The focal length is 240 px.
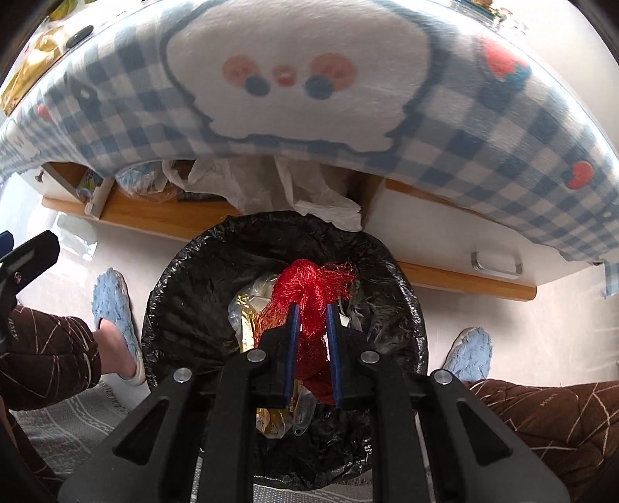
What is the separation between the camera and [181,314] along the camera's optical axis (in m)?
0.23

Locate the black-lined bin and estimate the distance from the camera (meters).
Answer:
(186, 294), 0.233 meters

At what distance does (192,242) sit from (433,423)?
235 mm

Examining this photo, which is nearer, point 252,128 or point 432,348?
point 252,128

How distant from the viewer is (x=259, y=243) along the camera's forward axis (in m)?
0.25

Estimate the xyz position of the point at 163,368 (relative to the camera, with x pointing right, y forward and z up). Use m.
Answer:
(-0.155, 0.185, -0.118)

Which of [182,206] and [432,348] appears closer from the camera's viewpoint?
[182,206]

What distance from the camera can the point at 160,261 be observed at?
45.6cm

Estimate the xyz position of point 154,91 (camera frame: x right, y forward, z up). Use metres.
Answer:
(-0.076, 0.074, 0.076)

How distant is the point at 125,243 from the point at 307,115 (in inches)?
24.16

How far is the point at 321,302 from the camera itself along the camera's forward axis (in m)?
0.12

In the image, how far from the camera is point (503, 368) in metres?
0.42

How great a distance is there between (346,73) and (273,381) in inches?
4.12

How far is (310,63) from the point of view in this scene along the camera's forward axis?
0.207ft

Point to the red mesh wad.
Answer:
[310, 290]

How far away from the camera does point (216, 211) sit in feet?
1.08

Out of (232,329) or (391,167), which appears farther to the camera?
(232,329)

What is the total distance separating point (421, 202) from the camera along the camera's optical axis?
7.37 inches

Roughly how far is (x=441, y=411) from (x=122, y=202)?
1.667 ft
